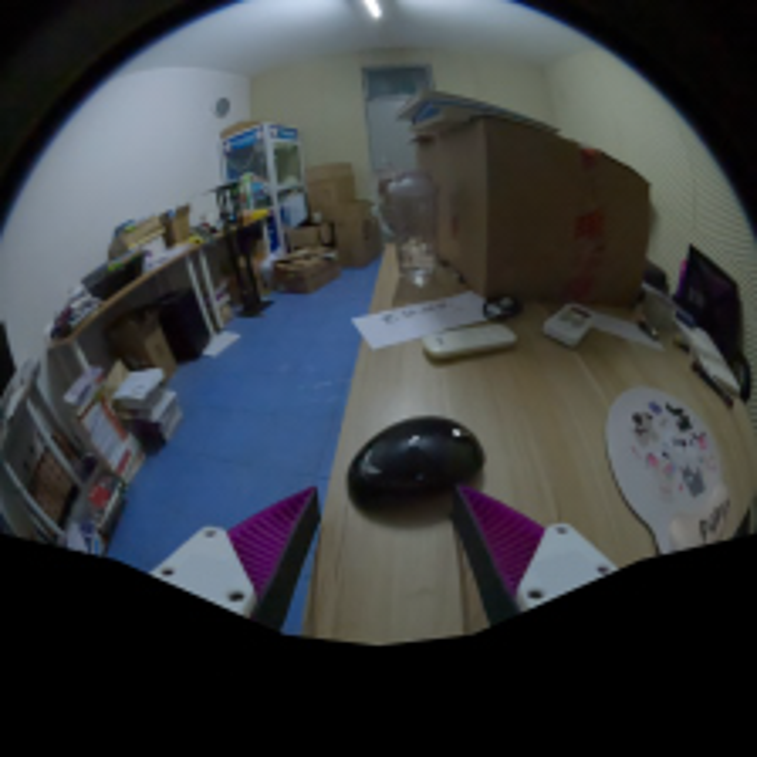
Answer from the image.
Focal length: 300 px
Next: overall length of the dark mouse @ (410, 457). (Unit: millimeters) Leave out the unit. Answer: 99
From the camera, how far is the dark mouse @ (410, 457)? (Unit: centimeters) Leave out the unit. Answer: 20
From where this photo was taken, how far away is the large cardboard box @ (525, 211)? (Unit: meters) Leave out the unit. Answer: 0.36
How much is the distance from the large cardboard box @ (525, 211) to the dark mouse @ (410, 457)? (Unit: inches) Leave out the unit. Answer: 16
